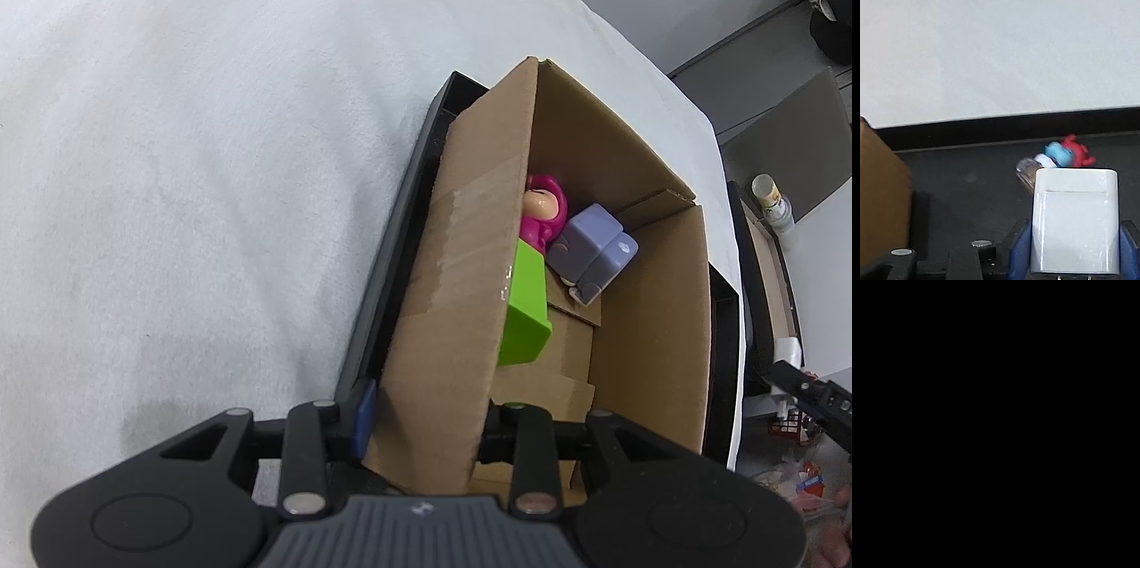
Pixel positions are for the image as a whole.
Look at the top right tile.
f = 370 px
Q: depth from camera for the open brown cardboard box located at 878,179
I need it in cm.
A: 24.2 centimetres.
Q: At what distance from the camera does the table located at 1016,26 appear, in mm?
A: 420 millimetres.
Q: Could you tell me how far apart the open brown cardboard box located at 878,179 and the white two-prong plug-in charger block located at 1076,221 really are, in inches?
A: 6.4 inches.
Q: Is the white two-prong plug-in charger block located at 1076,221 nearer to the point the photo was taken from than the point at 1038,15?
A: Yes.
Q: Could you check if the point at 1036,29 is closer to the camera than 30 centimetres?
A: No.
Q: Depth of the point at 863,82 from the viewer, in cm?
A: 42.2 centimetres.
